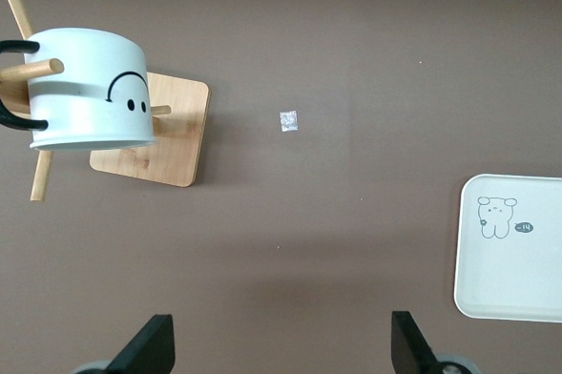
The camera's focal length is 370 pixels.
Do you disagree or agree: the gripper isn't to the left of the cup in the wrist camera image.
agree

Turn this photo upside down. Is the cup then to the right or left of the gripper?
right

